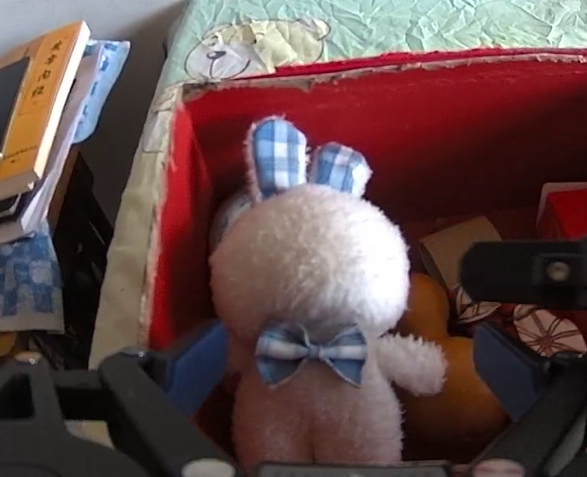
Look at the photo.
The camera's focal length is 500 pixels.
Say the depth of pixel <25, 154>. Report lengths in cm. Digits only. 37.9
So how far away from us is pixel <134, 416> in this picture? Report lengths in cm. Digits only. 7.8
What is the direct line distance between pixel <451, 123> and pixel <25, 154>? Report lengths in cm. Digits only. 34.3
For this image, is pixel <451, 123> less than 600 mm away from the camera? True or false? true
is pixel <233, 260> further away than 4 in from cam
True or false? true
